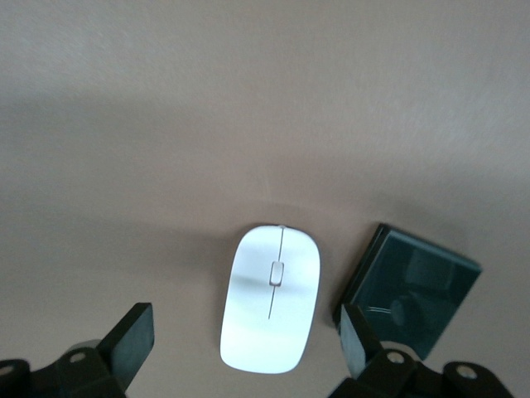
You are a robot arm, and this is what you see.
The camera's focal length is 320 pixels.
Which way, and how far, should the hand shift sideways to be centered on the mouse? 0.6 in right
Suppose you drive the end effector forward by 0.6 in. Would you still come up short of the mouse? yes
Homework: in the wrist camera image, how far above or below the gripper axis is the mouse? 0.6 in up
